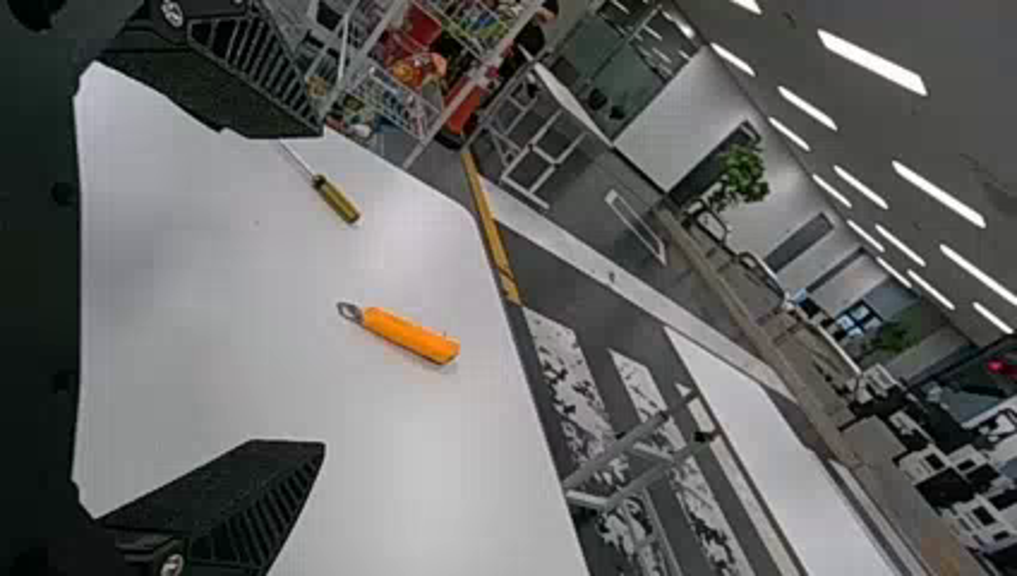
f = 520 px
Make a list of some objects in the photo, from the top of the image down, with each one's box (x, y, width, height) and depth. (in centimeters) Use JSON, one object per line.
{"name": "white table", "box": [482, 62, 132, 147], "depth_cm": 399.4}
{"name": "white table", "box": [74, 67, 514, 509], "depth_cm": 48.1}
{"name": "yellow screwdriver", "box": [278, 142, 82, 81], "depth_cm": 68.8}
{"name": "green potted plant", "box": [705, 144, 65, 70], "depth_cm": 757.2}
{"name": "orange utility knife", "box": [338, 302, 123, 63], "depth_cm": 60.5}
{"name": "green potted plant", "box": [859, 322, 52, 40], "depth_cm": 855.7}

